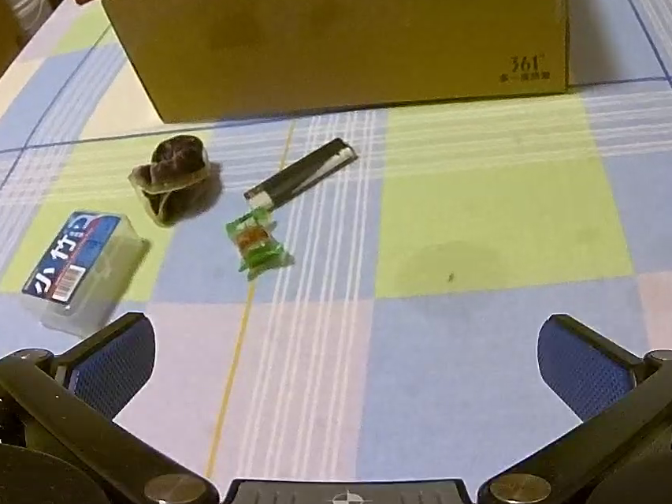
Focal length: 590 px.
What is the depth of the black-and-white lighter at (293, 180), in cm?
40.8
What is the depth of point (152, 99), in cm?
47.7
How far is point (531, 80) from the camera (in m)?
0.410
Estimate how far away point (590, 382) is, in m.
0.099
